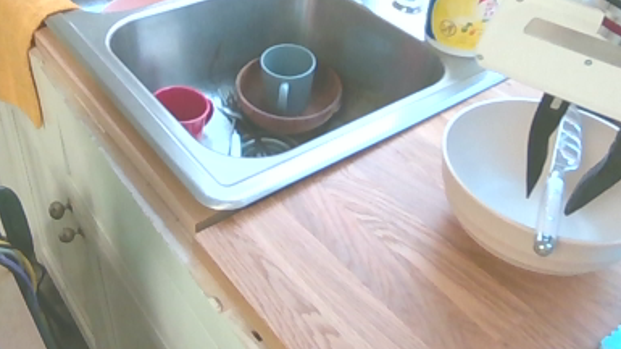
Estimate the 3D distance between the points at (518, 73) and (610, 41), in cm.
6.4
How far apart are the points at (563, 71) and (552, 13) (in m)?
0.044
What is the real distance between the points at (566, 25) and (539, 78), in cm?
4.4
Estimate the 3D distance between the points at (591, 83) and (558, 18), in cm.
5.2
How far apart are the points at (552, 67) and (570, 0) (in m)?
0.050
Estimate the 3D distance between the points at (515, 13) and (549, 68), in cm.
4.7
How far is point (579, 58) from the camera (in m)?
0.449
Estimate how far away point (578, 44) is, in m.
0.449
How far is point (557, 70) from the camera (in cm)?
46.1
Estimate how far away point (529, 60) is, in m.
0.469
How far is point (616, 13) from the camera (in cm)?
40.8
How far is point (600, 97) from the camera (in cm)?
45.1
